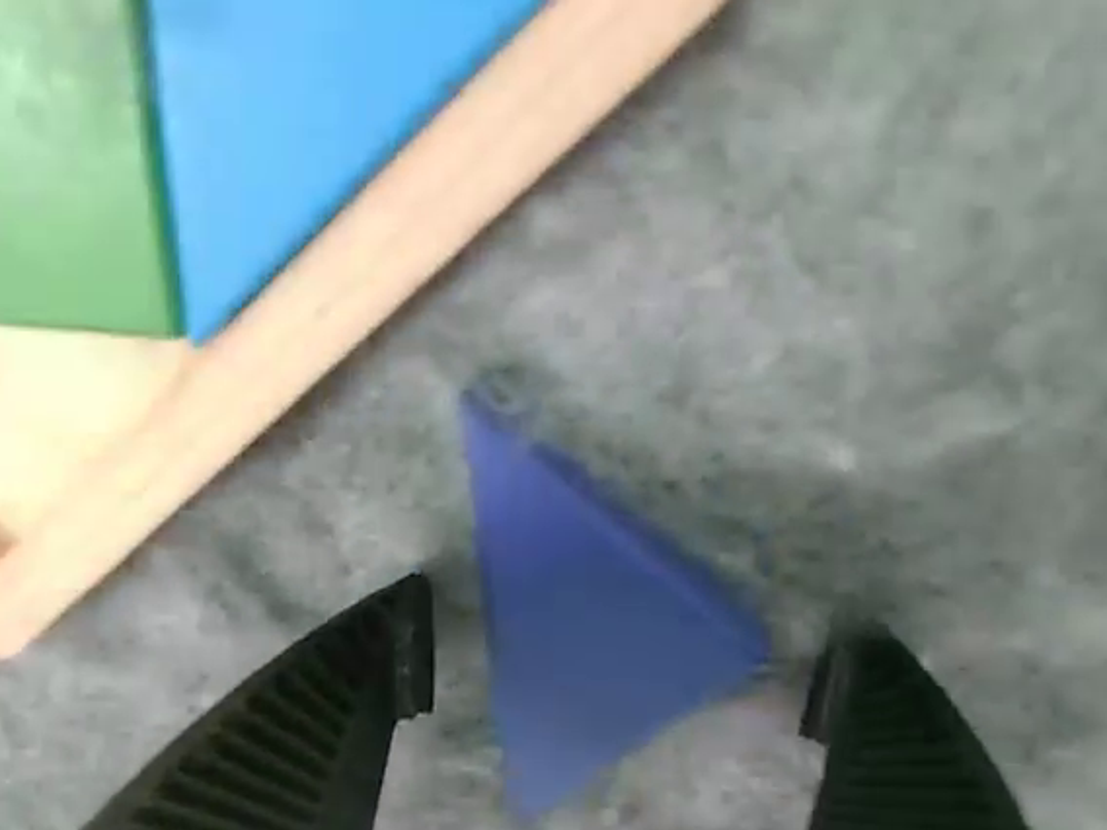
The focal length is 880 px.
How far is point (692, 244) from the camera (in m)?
0.106
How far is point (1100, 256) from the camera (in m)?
0.100
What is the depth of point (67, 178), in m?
0.105
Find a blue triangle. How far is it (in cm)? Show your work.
Location: (614, 632)
Opposite edges: (485, 605), (718, 581)
Size in the image = √((718 - 485)² + (605 - 581)²) = 234 px
True size ≈ 3.4 cm
Depth = focal length × true size / size in the image = 880 × 3.4 / 234 = 12.8 cm
